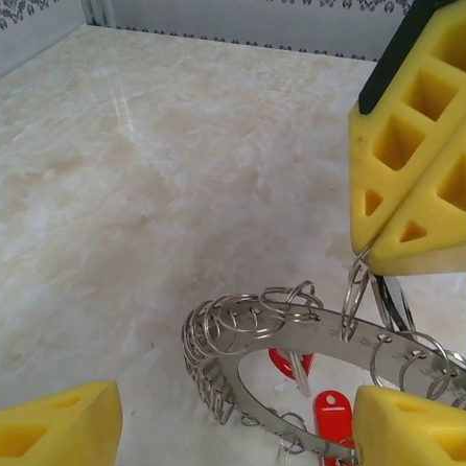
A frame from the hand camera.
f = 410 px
**Question:** How much more forward travel do the fingers need to be level with the red key at x=332, y=410?
(A) 17.7 cm
(B) 27.0 cm
(C) 11.5 cm
**Answer:** (C) 11.5 cm

**Question:** Side offset from my fingertips to the red key at x=332, y=410?
(A) left: 5.9 cm
(B) right: 5.9 cm
**Answer:** (B) right: 5.9 cm

**Question:** What vertical offset, in the gripper frame, lies between the red key at x=332, y=410 and the gripper's approach axis?
(A) up: 12.4 cm
(B) down: 12.4 cm
**Answer:** (B) down: 12.4 cm

